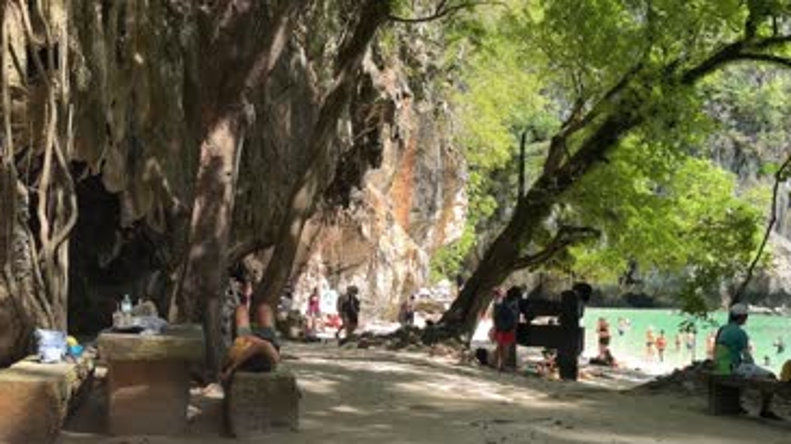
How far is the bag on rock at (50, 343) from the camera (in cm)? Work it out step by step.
Endpoints: (50, 329), (50, 363)
True size ≈ 25.0 cm
Size in pixels = 363 - 329 = 34 px
Focal length ≈ 950 px
Distance = focal length × true size / size in pixels = 950 × 25.0 / 34 = 698.5 cm
